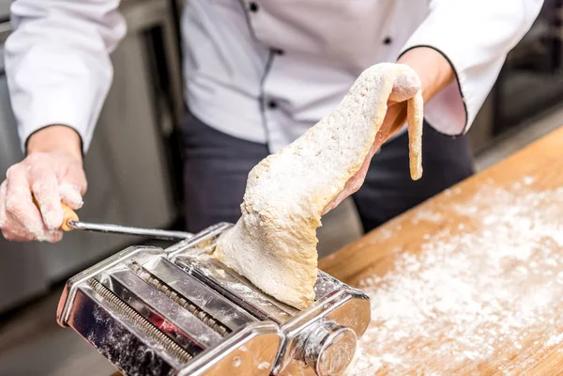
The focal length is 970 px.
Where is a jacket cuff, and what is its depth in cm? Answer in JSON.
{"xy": [448, 101], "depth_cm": 111.3}
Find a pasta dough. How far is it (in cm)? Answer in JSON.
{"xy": [314, 185], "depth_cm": 89.5}
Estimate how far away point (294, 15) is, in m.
1.20
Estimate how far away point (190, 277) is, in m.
0.93
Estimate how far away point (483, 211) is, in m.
1.21
